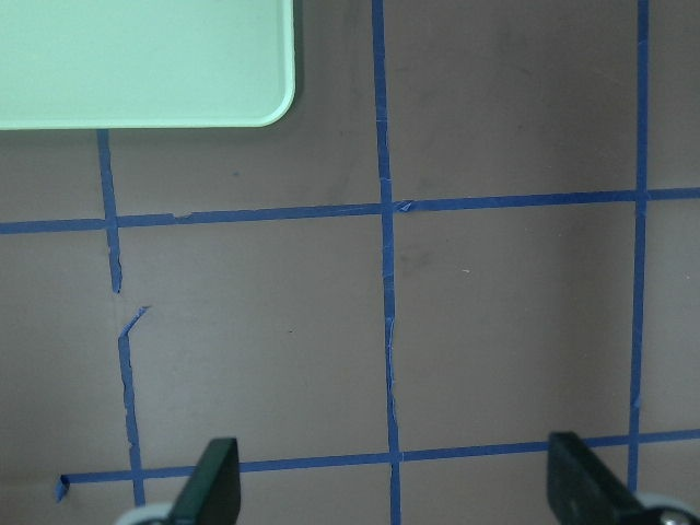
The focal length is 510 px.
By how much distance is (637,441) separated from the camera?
50.6 centimetres

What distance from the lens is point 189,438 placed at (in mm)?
479

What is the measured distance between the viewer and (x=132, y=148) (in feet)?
1.442

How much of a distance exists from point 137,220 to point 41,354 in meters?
0.153

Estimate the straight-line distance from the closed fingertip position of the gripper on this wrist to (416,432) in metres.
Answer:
0.351

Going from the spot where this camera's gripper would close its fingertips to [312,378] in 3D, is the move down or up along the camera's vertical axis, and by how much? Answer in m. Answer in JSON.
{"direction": "down", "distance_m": 0.050}

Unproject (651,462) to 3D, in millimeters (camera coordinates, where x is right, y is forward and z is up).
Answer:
(303, 511, -200)

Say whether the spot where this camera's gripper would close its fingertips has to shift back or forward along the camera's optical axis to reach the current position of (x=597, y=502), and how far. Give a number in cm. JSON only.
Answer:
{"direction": "back", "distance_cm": 4.5}

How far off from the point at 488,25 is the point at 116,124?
0.330 metres

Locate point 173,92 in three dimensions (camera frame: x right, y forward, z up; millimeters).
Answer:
(-152, 434, 147)

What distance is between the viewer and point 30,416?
468 mm

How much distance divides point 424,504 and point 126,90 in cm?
47.4

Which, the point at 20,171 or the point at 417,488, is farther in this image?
the point at 417,488

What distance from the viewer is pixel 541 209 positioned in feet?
1.533

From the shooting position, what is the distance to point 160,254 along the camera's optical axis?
0.454m

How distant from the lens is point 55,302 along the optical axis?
45.4cm

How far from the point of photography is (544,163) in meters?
0.461

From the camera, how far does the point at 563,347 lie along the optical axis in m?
0.488

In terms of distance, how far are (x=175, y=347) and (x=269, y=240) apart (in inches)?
5.19

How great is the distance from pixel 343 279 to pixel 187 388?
178mm

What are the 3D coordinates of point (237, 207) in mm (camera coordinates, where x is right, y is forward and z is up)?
(-101, 452, 51)

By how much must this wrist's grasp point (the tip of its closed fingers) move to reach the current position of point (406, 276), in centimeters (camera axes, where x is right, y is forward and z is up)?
(3.8, 30.9, 4.7)

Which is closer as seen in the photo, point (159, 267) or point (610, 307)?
point (159, 267)

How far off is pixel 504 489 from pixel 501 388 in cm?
10.6
